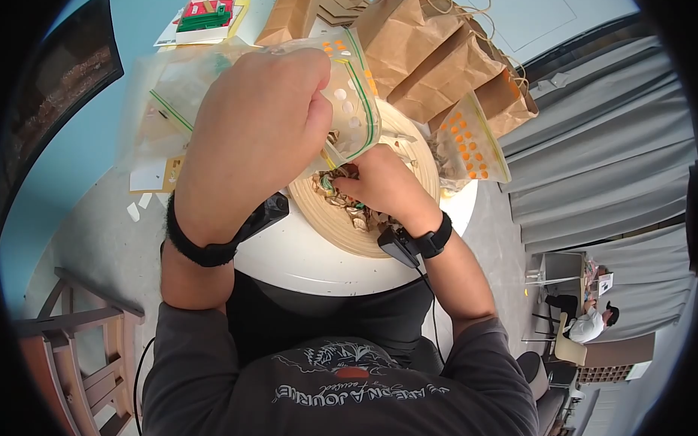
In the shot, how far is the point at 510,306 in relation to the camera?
1.659 meters

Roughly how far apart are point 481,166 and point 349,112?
0.878 feet

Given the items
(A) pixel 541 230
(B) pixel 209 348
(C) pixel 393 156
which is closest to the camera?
(B) pixel 209 348

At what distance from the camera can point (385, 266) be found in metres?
0.388

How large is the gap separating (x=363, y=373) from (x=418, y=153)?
1.301 feet

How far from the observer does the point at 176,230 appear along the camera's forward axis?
0.422 feet

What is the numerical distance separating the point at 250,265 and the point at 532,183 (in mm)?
2162

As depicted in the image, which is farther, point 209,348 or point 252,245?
point 252,245

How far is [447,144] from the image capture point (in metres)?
0.427

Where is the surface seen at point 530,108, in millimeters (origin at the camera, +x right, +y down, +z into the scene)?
(407, -247, 355)

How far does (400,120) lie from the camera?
419mm

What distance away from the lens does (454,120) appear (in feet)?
1.261

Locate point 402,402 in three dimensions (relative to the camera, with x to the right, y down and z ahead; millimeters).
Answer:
(62, 213, 199)

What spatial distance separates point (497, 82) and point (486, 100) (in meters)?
0.049

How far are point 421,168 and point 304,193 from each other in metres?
0.241

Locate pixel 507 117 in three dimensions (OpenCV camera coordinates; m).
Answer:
(0.325, -0.206, 0.359)

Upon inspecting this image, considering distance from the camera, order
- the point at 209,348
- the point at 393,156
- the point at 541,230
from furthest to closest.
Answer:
the point at 541,230 → the point at 393,156 → the point at 209,348

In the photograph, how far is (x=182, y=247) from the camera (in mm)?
133

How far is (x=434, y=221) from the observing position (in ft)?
0.879

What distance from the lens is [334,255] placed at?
35.2 centimetres

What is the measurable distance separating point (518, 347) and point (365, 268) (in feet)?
8.192

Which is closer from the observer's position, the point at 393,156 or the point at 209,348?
the point at 209,348
